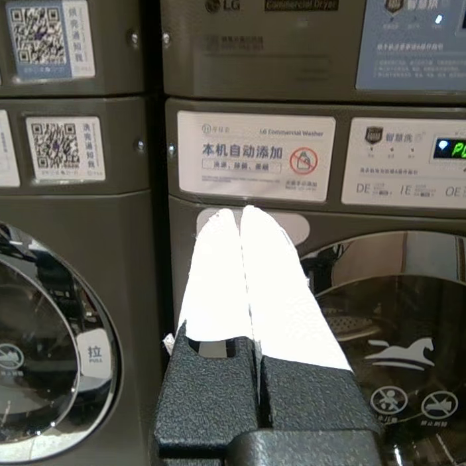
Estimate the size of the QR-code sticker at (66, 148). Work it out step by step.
Actual size ≈ 9.7 cm
Edges: (31, 149), (102, 148)
Size in the image = √((102 - 31)² + (149 - 148)²) = 71 px
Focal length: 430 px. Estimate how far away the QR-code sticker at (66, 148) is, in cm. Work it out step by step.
Depth = focal length · actual size / size in the image = 430 · 9.7 / 71 = 58.7 cm
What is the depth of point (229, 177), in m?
0.555
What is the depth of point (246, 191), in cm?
55.7
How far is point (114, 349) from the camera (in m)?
0.729
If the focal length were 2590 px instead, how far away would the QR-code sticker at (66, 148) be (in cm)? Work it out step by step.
Depth = focal length · actual size / size in the image = 2590 · 9.7 / 71 = 353.8 cm
